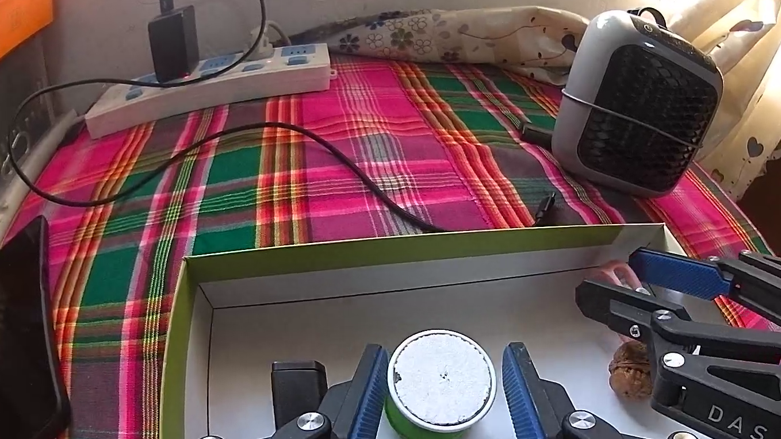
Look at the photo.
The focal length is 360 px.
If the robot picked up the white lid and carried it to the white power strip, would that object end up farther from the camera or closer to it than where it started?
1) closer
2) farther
2) farther
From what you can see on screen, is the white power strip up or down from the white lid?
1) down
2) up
2) up
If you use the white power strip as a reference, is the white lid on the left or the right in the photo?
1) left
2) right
2) right
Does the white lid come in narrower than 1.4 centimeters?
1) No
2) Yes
1) No
